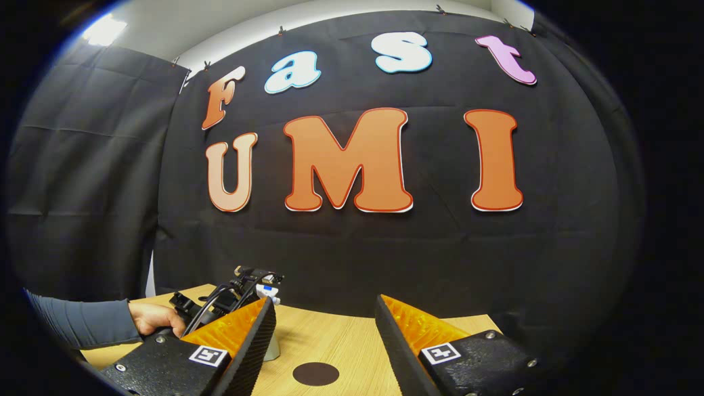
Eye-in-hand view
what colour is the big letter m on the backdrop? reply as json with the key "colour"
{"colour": "orange"}
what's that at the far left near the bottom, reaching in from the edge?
it's a person's arm in a long sleeve, with the hand showing.
I'd like the distance from the camera to the surface at (364, 135). Tell me briefly.
It's roughly 529 millimetres from the lens.
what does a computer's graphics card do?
it works out the images that get shown on the screen.
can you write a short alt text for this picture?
a fisheye view of a two-fingered gripper over a wooden table, with big cut-out letters on a dark curtain behind it.
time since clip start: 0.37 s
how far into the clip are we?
0.37 s
